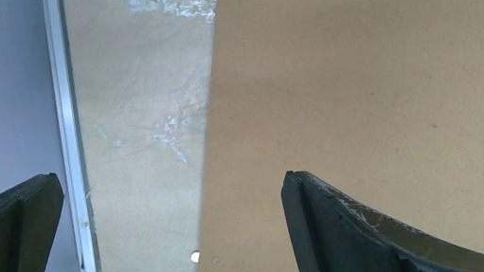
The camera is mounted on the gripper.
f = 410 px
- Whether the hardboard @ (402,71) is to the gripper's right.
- yes
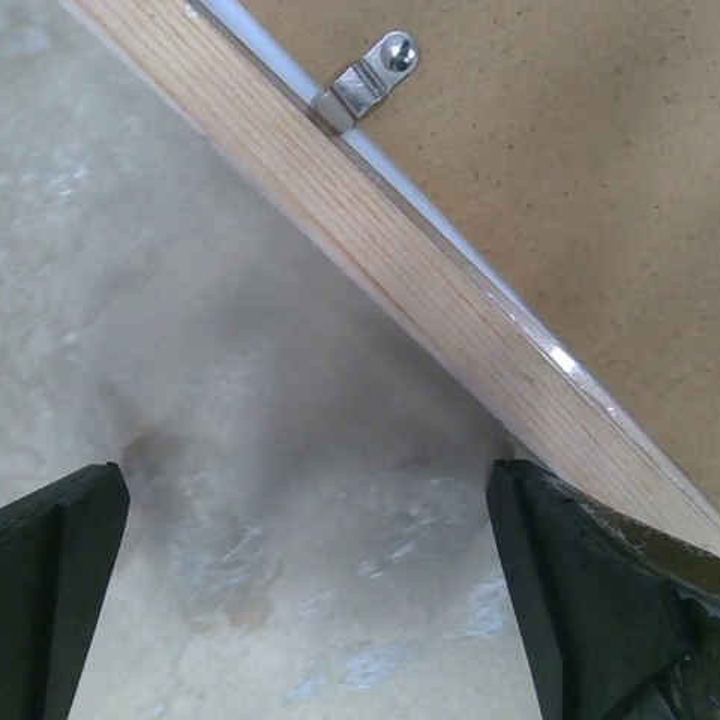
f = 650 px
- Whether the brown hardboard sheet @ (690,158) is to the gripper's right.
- yes
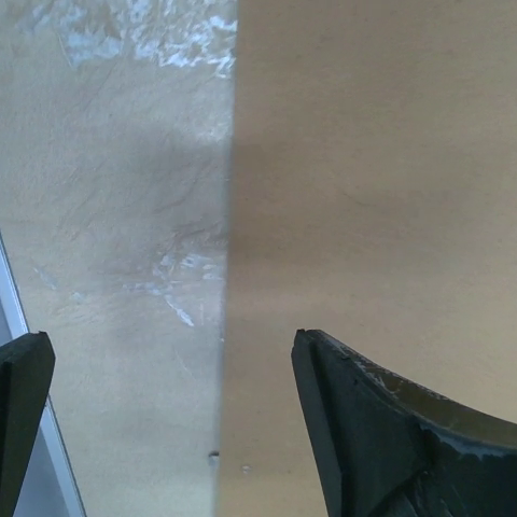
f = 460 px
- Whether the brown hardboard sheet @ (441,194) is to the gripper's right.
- yes
